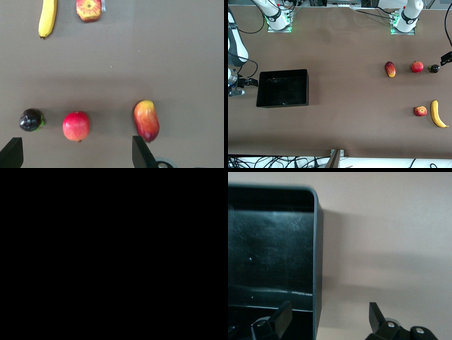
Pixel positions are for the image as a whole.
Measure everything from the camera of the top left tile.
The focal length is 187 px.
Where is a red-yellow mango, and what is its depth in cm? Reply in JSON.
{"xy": [146, 120], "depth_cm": 50.3}
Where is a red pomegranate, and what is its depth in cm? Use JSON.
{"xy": [76, 126], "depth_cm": 49.7}
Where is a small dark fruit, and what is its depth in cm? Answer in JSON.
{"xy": [31, 119], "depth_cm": 50.9}
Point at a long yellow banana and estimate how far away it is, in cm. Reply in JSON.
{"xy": [48, 1], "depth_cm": 47.0}
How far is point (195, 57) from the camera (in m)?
0.518
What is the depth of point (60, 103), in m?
0.551
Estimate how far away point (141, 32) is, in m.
0.511
